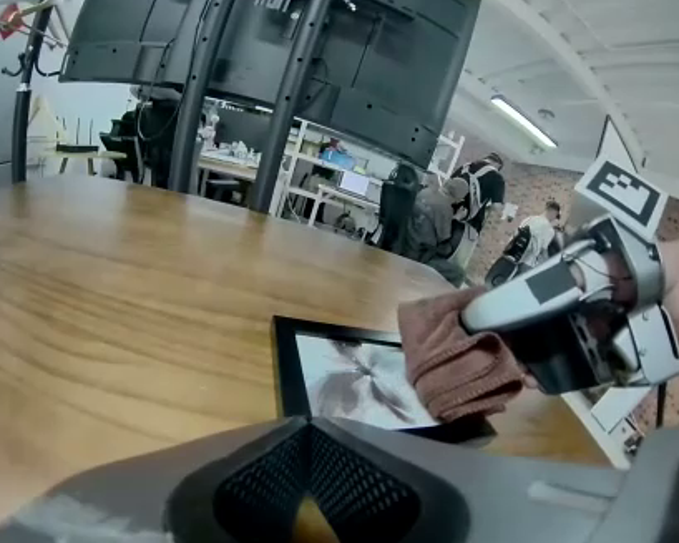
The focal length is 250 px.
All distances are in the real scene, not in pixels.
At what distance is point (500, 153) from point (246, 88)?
4.224 metres

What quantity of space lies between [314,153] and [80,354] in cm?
317.3

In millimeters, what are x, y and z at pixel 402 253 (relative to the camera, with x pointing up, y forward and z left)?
(144, 1967, -494)

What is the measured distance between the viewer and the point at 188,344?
0.138m

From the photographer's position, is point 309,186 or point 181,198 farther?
point 309,186

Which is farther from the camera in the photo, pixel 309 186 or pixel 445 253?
pixel 309 186

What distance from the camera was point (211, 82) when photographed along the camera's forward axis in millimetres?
495

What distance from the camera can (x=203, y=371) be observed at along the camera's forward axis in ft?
0.410

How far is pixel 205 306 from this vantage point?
17.9cm

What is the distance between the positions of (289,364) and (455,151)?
3.443m

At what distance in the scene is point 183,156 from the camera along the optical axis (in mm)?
475

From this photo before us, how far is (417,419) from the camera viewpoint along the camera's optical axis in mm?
143

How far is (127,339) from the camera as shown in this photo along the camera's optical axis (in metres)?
0.117

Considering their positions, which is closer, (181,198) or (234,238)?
(234,238)

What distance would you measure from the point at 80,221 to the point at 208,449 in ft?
1.139

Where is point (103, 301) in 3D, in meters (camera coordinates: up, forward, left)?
(-0.019, 0.134, 0.170)

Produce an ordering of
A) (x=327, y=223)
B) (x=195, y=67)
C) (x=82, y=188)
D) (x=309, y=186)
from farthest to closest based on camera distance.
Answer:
(x=327, y=223) → (x=309, y=186) → (x=195, y=67) → (x=82, y=188)

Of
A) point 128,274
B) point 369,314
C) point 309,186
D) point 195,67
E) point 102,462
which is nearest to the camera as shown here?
point 102,462

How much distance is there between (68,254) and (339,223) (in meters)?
3.453

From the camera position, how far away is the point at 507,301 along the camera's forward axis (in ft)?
0.490

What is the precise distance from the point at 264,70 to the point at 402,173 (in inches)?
57.86

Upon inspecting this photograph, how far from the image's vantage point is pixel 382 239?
6.394ft

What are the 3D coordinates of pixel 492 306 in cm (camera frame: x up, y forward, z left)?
(-2.1, 15.4, -10.0)
